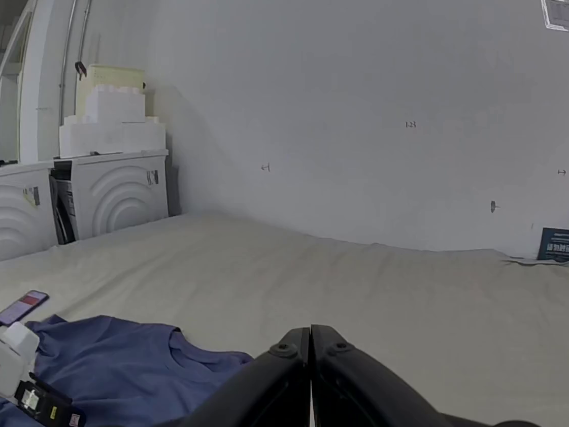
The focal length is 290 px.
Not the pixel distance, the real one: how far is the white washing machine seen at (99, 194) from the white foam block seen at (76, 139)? around 276 mm
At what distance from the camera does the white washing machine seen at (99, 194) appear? around 1076 mm
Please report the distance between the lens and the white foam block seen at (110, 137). around 1143 mm
